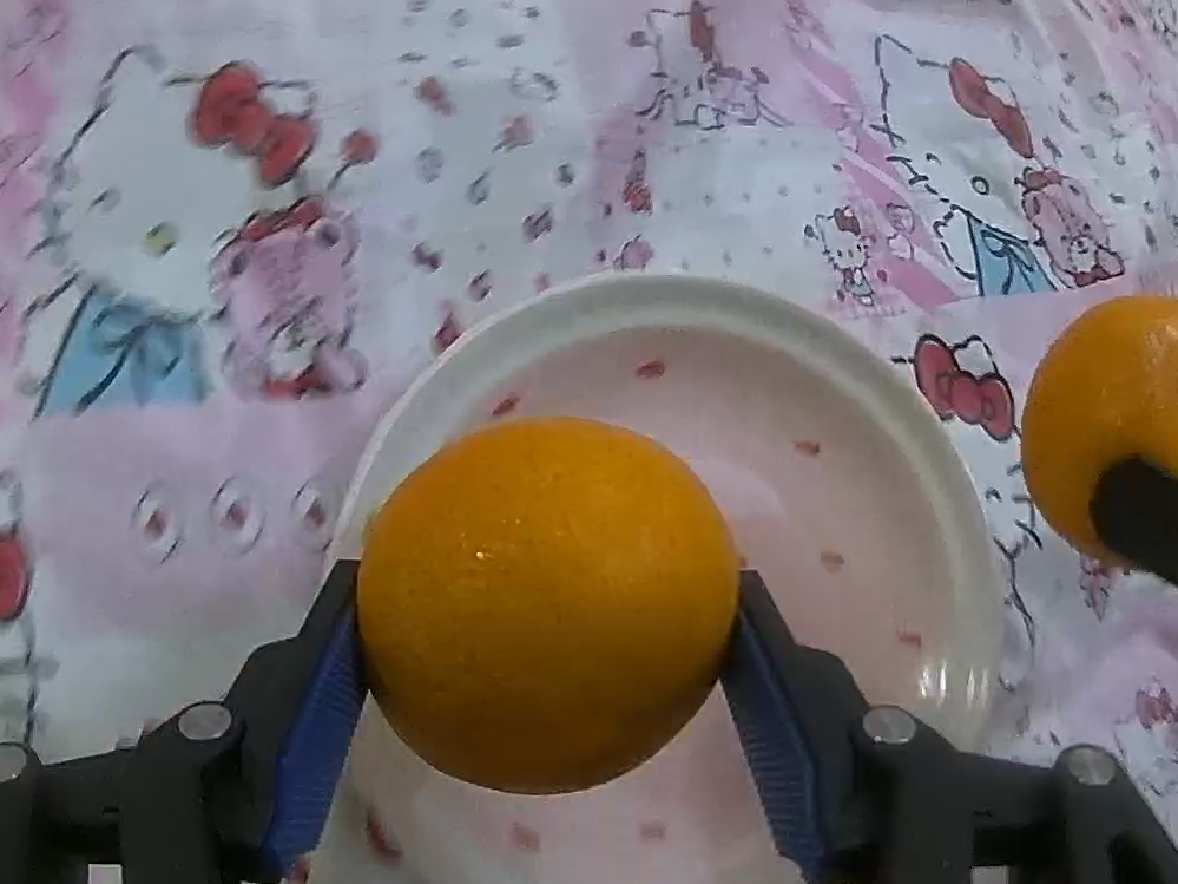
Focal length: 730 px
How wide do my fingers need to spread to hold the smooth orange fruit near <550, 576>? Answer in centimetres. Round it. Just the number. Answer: 6
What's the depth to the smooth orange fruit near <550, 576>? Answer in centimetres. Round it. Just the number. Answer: 9
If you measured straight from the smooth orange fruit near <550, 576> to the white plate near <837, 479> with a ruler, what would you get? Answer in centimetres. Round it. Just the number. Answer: 16
